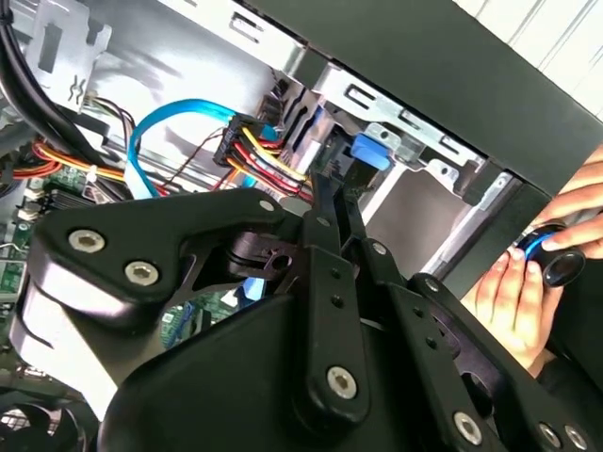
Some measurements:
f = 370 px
toward the disk, the camera-relative depth direction for the round blue-and-black knob: closer
The round blue-and-black knob is placed, relative to the disk, to the right in this shot.
The answer for where the disk is vertically in the image relative to the round blue-and-black knob is up.
